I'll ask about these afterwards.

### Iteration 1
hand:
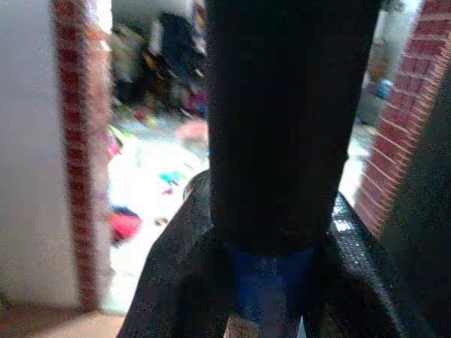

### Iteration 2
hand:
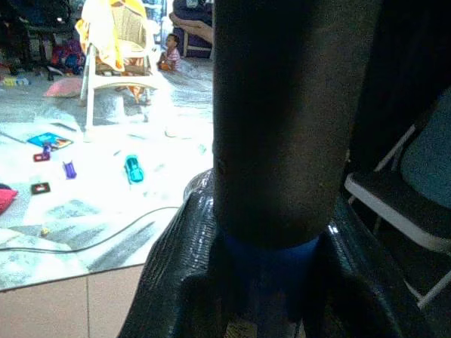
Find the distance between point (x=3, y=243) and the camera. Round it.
45in

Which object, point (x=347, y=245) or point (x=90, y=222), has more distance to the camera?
point (x=90, y=222)

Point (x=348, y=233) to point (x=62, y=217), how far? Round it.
56in

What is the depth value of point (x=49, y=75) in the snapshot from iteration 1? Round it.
29in

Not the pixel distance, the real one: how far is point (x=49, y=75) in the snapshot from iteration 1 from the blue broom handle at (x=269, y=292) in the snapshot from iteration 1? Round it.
33in

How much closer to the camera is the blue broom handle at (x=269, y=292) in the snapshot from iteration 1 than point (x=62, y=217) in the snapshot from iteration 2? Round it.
48in

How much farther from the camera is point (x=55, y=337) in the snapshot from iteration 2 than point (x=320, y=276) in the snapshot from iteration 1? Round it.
33in

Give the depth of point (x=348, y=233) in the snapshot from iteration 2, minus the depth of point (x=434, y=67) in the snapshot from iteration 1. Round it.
-28in

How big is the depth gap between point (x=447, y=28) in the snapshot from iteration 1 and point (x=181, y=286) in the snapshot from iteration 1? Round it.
27in

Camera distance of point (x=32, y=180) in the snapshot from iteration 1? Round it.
34in

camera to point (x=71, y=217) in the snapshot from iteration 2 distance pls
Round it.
51in

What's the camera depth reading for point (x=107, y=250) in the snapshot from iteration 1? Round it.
42in

